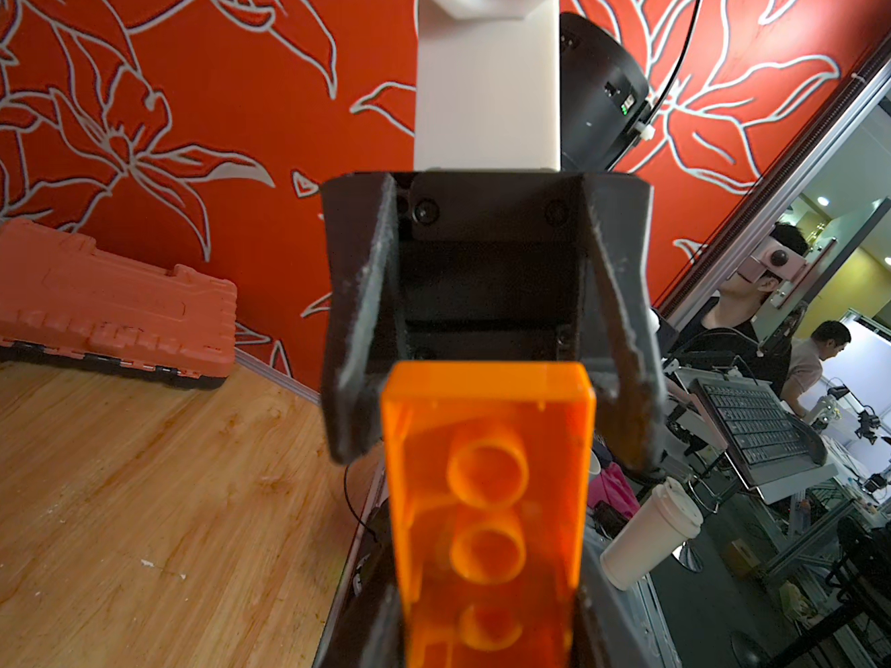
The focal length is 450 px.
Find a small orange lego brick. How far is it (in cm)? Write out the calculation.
Pixel: (489, 427)
Edge pixels: (393, 528), (582, 529)
Size in pixels = sqrt((582 - 393)**2 + (529 - 528)**2) = 189 px
Actual size ~ 3.3 cm
Distance from the camera = focal length * actual size / size in pixels = 450 * 3.3 / 189 = 7.9 cm
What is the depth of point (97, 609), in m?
0.382
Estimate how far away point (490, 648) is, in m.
0.083
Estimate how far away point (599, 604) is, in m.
0.074
